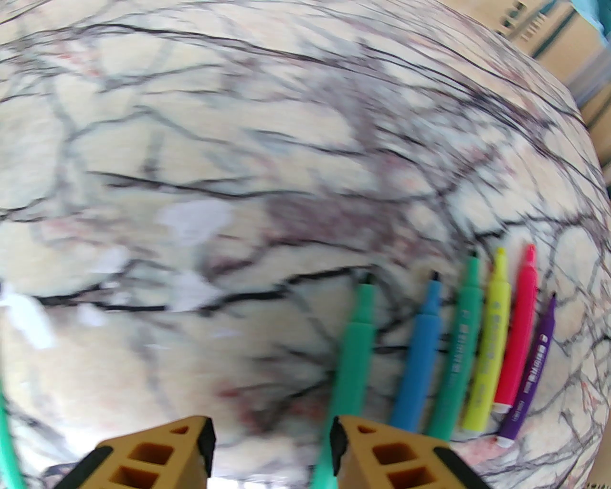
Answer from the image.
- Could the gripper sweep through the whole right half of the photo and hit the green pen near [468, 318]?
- yes
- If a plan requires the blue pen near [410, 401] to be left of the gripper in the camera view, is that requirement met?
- no
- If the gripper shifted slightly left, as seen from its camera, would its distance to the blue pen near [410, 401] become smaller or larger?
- larger
